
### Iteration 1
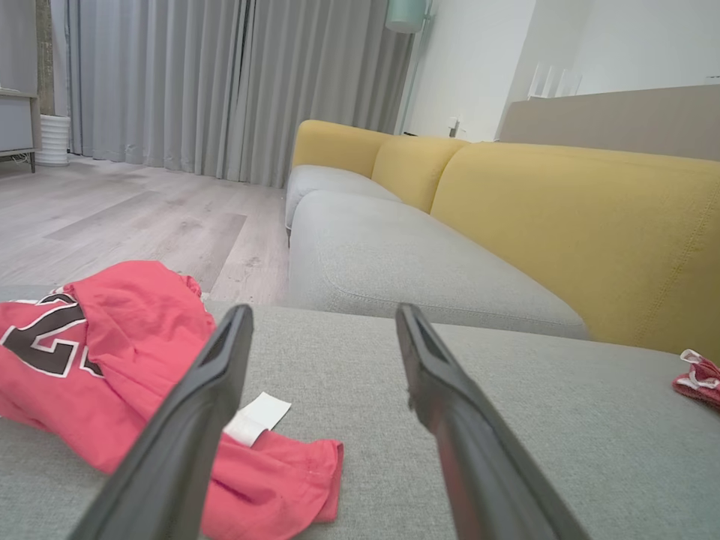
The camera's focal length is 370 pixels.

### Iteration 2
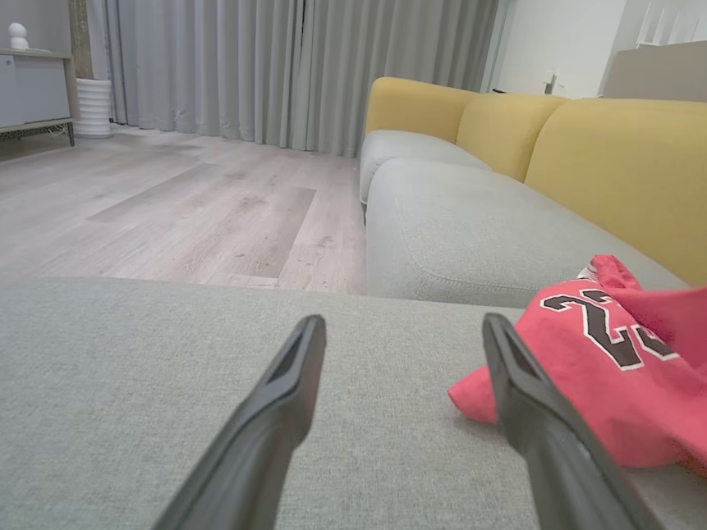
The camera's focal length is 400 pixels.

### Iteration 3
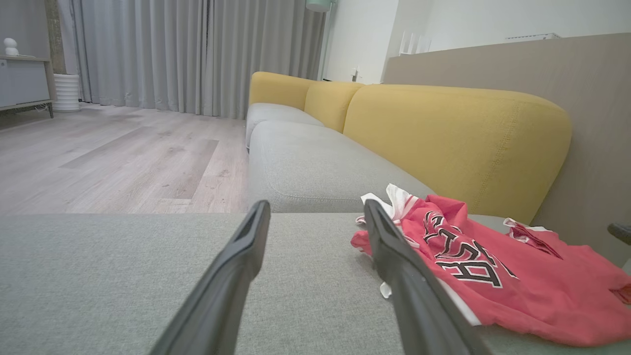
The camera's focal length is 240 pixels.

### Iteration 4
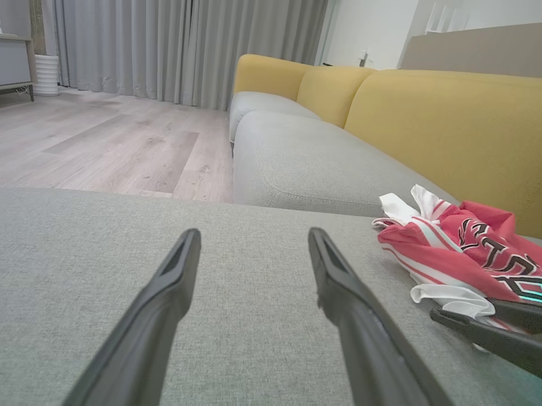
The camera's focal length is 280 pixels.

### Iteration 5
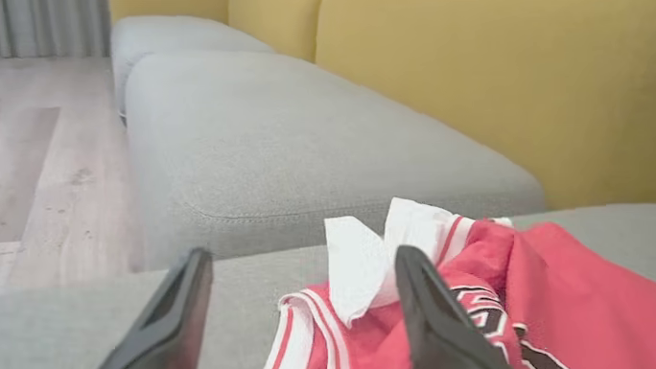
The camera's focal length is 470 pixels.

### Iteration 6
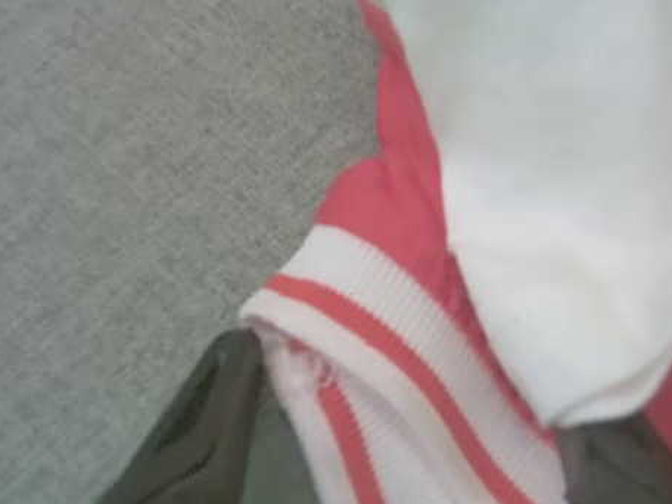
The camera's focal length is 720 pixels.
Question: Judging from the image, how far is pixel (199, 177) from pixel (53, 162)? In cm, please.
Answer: Between pixel (199, 177) and pixel (53, 162), the distance is 2.8 centimetres.

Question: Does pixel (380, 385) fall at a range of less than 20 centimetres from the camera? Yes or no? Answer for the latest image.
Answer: Yes.

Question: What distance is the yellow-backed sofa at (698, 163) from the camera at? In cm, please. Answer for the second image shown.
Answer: The yellow-backed sofa at (698, 163) sits 74.4 centimetres from the camera.

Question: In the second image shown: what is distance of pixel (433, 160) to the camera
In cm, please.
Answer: Pixel (433, 160) appears at a camera distance of 157.8 centimetres.

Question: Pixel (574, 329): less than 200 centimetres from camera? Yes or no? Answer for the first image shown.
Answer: Yes.

